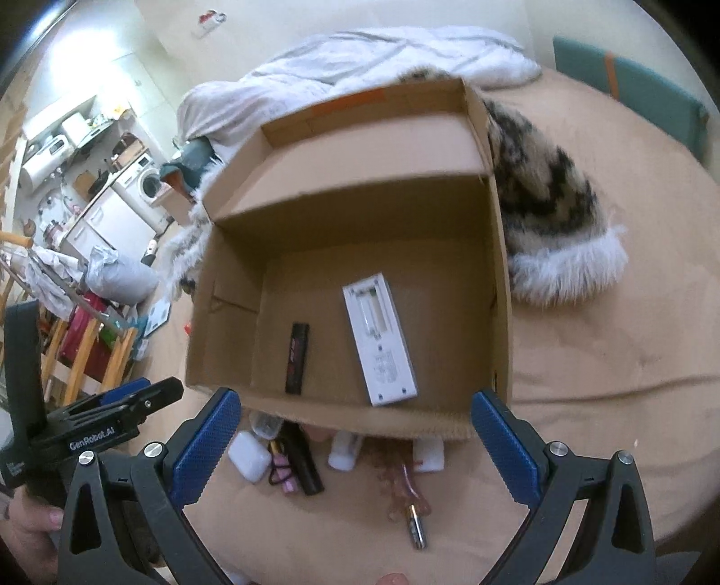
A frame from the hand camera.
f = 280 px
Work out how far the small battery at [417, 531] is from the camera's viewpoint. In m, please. 0.175 meters
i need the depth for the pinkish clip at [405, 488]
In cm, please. 20.4 centimeters
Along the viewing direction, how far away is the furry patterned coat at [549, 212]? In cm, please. 24.3 centimeters
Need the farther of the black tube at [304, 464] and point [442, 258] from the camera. Point [442, 258]
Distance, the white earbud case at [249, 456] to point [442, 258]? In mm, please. 282 millimeters
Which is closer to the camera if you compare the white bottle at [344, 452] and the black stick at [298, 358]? The white bottle
